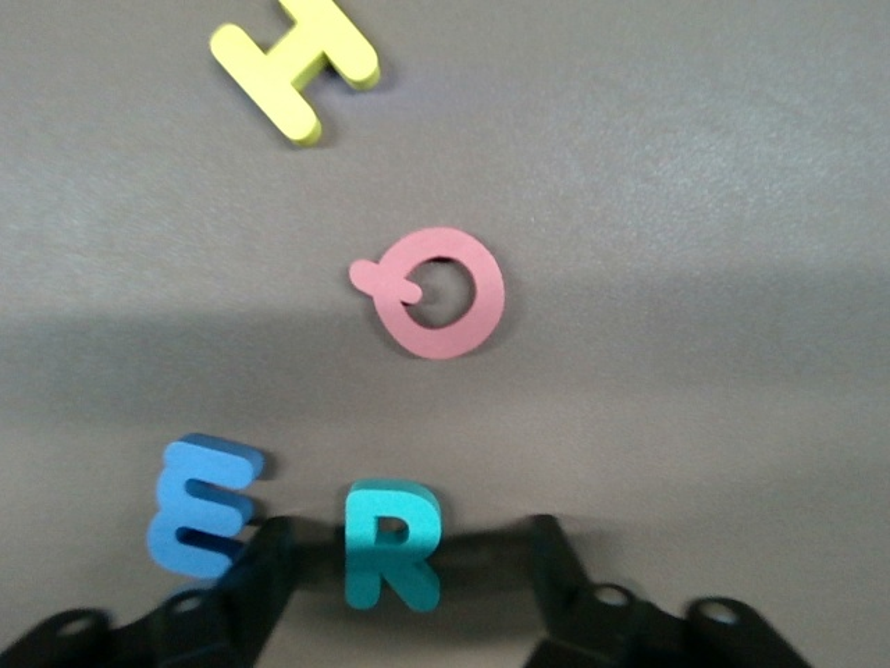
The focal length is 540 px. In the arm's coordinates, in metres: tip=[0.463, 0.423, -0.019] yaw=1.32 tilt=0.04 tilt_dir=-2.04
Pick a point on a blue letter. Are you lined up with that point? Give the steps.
Blue letter: pixel (378, 555)
Going straight down, the gripper lands at: (412, 532)
Gap right in the image ≈ -0.007 m
Gap up in the image ≈ 0.004 m
Image right, in the arm's axes = (cos(yaw), sin(yaw)) = (cos(1.32), sin(1.32)) = (0.248, 0.969)
Image up, in the arm's axes = (-sin(yaw), cos(yaw)) = (-0.969, 0.248)
Move = gap right × image right + gap up × image up = -0.007 × (0.248, 0.969) + 0.004 × (-0.969, 0.248) = (-0.006, -0.006) m
Goal = tip + move = (0.463, 0.423) + (-0.006, -0.006) = (0.457, 0.417) m
Length of the move = √((-0.006)² + (-0.006)²) = 0.008 m
Lined up (within 0.02 m)? 0.008 < 0.02, so yes
